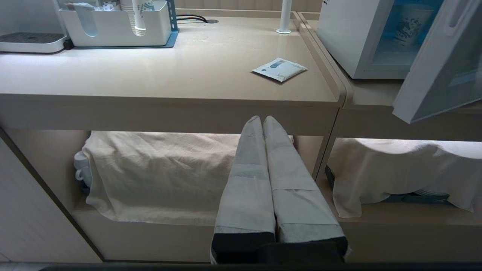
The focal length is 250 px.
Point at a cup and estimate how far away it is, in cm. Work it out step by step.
Location: (417, 12)
Edge pixels: (400, 17), (422, 28)
Span in pixels = √((422 - 400)² + (28 - 17)²) = 25 px
Actual span ≈ 6.4 cm
Depth = focal length · actual span / span in pixels = 250 · 6.4 / 25 = 64.0 cm
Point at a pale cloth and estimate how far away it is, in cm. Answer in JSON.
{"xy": [382, 168], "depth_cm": 82.8}
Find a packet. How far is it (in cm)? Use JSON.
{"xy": [281, 69], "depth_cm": 64.9}
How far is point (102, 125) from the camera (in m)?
0.594
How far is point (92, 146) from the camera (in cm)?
86.5
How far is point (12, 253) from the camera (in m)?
1.054
